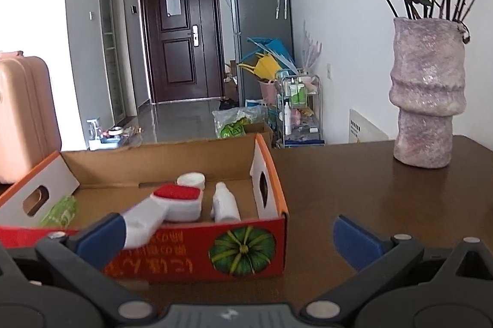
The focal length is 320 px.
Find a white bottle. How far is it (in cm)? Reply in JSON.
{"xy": [288, 111], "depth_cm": 201.8}
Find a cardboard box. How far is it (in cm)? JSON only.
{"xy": [106, 182], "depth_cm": 48.9}
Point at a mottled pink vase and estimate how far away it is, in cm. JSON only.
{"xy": [428, 76], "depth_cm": 40.4}
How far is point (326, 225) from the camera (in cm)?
35.5
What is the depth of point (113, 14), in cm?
374.0
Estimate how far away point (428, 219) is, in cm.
33.1
